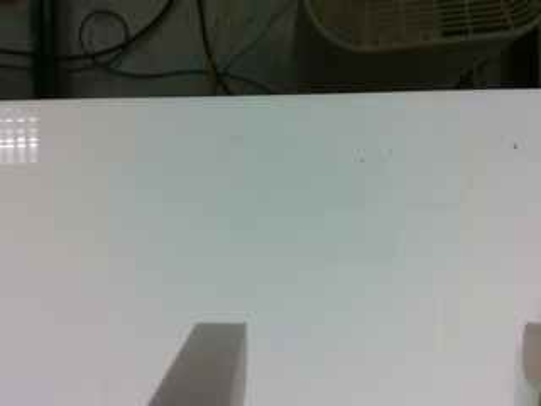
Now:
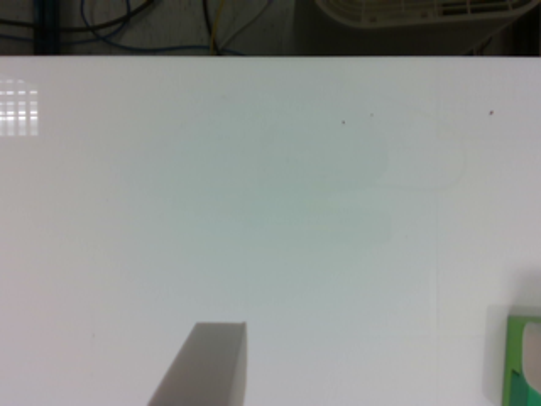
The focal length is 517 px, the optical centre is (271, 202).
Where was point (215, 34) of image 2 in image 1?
[214, 59]
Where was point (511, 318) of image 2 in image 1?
out of view
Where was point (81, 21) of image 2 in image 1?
[80, 48]
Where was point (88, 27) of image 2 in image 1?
[87, 55]
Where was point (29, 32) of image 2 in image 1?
[28, 61]
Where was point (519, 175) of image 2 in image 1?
out of view
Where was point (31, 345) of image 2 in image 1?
out of view
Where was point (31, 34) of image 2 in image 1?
[30, 63]
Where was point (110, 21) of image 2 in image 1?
[109, 47]
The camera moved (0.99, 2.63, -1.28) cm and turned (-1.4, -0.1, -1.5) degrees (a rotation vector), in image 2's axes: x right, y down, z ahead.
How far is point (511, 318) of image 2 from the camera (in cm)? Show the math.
Same point in image 1: out of view, so can't triangulate
Depth by eye ≈ 28.5 cm
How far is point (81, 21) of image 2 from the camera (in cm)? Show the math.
Same point in image 1: (80, 48)
Lens distortion: small
Without the rotation = (80, 48) rotated by (1.4, 0.1, 1.5) degrees = (84, 29)
Parallax in y = 29 - 21 = 8 px, too small to triangulate
Depth by eye ≈ 136.8 cm
